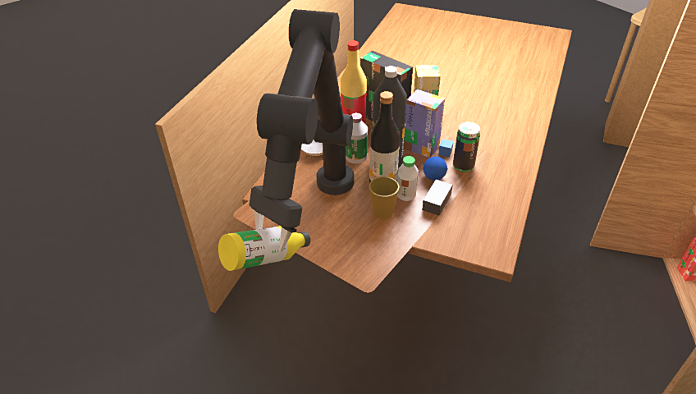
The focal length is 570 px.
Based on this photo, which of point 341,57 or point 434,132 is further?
point 341,57

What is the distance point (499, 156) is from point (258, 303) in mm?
988

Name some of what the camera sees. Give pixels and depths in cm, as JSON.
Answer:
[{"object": "box", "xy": [423, 123], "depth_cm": 161.2}, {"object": "bottle", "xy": [258, 247], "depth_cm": 101.3}]

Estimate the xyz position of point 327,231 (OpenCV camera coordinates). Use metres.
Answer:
(-0.052, 0.089, 1.465)

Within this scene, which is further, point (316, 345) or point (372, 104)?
point (316, 345)

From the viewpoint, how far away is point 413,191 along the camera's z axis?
152.8 centimetres

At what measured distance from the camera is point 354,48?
5.150 feet

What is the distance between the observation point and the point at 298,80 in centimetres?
101.9

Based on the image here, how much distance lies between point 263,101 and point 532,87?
126.7 cm

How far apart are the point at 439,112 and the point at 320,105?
41.4cm

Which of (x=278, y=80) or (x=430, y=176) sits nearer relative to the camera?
(x=430, y=176)

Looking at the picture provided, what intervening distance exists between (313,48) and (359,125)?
523 mm

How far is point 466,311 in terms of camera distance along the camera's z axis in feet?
6.601

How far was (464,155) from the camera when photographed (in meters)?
1.585

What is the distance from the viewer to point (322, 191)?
1568mm

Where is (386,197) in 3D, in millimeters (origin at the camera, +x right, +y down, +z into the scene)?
(98, 1, 1431)

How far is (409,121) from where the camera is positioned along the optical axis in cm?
163.6

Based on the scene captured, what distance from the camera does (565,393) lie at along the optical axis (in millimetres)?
1781
